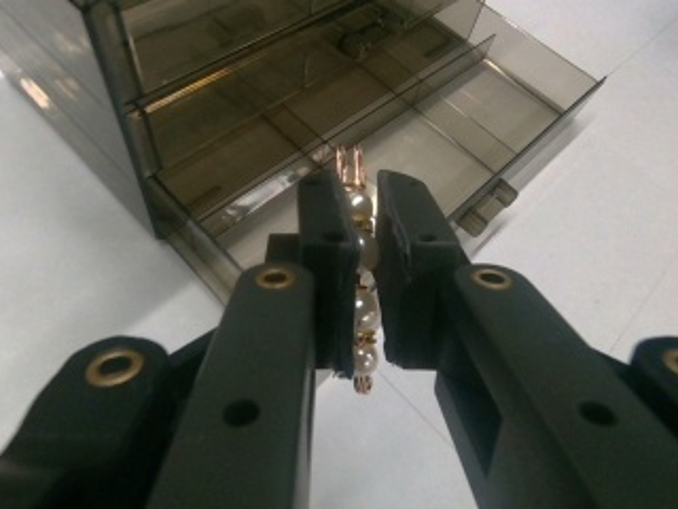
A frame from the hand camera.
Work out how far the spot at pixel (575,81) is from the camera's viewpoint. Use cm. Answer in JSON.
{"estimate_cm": 26.8}

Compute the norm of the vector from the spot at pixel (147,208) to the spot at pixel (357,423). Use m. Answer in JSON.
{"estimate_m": 0.110}

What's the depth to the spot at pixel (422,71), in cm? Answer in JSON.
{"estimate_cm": 27.0}

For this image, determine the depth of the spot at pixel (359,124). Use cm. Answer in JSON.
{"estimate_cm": 24.1}

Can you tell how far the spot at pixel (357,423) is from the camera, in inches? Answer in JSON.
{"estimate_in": 6.5}

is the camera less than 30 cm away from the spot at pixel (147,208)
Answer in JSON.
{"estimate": true}

